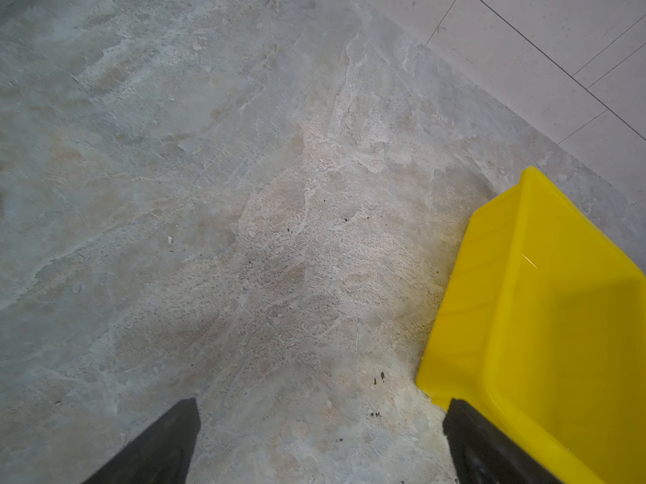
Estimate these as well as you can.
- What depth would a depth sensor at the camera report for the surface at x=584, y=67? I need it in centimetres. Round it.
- The camera is 41 centimetres from the surface at x=584, y=67.
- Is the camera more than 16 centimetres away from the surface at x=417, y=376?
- yes
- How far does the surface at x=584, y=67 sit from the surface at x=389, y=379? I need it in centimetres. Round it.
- Around 53 centimetres, point to point.
